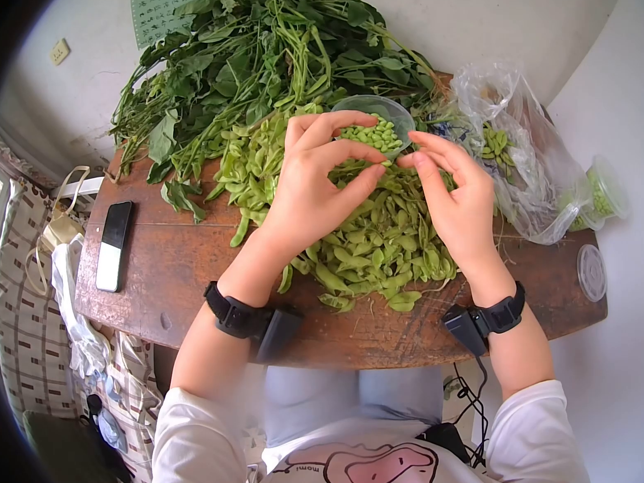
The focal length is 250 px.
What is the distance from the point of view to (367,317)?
29.1cm

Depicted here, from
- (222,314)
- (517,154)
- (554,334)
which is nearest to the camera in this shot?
(222,314)

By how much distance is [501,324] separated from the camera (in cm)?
20.8

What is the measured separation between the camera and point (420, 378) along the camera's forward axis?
42.1 cm

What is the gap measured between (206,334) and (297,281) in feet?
0.425

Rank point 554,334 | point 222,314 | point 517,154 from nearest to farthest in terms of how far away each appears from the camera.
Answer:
point 222,314 < point 554,334 < point 517,154

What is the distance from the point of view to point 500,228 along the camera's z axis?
1.038 feet

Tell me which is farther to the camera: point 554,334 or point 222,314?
point 554,334

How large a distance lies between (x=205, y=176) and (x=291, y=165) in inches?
9.32

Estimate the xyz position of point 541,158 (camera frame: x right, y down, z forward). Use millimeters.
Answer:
(421, -166, 333)

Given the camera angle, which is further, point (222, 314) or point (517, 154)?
point (517, 154)

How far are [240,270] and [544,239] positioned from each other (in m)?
0.413

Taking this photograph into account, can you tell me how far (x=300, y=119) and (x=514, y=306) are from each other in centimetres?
29.0

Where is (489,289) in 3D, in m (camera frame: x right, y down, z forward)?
(0.168, 0.050, 0.213)

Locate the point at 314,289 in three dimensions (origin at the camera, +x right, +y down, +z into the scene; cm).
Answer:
(-0.9, 5.9, 30.4)

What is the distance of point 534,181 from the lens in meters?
0.331

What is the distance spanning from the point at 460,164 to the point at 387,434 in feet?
1.280

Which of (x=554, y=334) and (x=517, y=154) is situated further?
(x=517, y=154)

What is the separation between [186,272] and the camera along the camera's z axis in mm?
320

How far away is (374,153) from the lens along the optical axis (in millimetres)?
222

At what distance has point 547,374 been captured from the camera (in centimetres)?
18.5

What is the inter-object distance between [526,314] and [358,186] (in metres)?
0.237

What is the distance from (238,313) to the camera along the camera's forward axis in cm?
22.5
